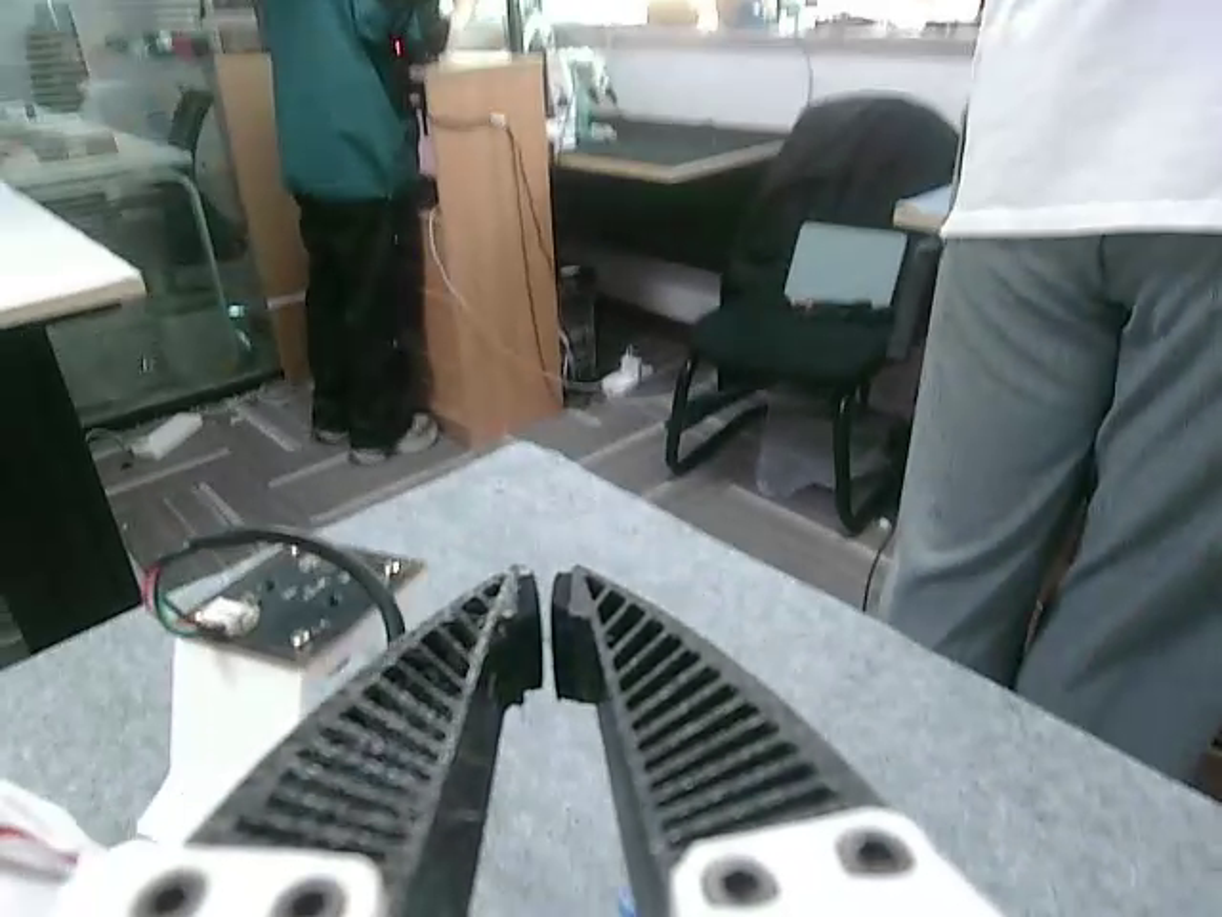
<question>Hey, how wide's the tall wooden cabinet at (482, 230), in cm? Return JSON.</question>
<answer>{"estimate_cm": 28}</answer>
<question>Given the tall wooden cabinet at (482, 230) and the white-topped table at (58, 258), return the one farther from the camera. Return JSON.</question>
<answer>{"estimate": "tall wooden cabinet"}</answer>
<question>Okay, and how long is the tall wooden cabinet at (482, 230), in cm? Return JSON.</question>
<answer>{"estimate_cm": 80}</answer>
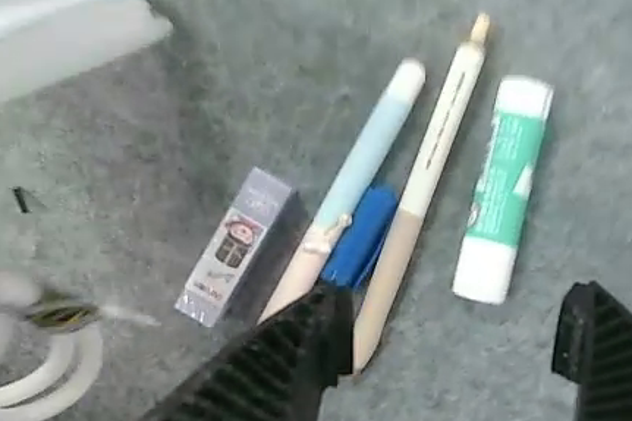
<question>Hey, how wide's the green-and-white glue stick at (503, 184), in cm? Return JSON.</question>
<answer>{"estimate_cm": 2}</answer>
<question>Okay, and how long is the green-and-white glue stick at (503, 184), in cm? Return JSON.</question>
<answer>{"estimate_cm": 8}</answer>
